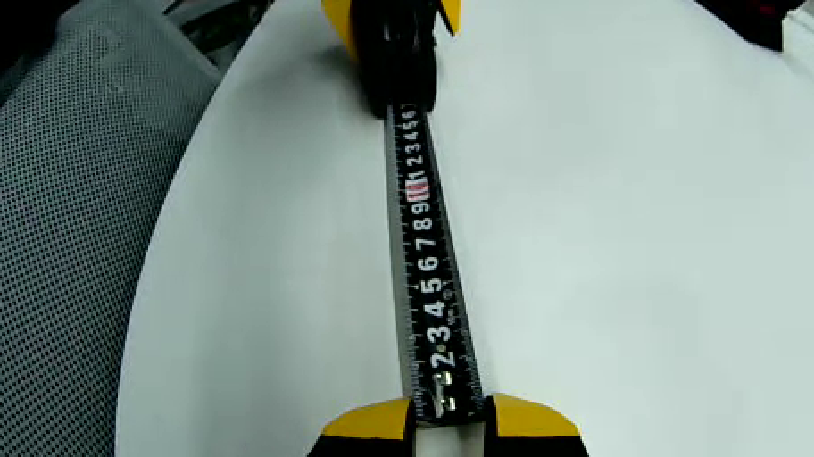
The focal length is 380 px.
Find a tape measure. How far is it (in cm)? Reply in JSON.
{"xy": [443, 382], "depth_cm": 11.8}
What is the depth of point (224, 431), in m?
0.11
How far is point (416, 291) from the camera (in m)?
0.14
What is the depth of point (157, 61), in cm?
24.7
